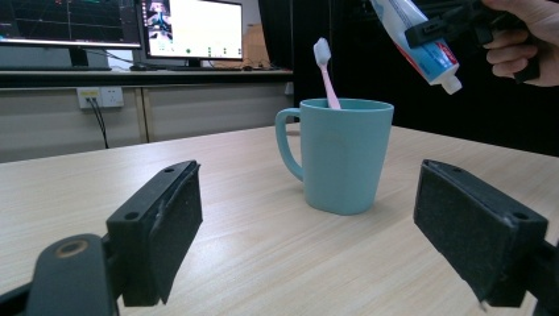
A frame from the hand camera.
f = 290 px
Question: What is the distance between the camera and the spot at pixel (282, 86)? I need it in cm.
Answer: 184.3

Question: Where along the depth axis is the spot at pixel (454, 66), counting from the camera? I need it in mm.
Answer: 334

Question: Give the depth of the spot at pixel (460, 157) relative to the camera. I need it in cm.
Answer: 45.0

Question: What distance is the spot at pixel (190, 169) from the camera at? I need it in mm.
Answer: 95

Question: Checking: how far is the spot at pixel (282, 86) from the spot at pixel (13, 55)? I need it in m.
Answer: 1.523

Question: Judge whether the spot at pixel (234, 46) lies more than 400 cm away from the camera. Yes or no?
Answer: No

